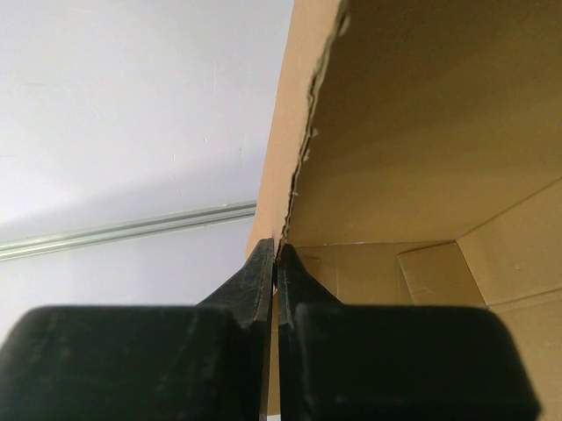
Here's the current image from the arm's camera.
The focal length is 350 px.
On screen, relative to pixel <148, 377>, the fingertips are higher.
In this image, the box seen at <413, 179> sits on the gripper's right.
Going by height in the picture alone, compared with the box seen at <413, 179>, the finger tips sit lower.
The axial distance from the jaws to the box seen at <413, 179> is 6.3 centimetres.
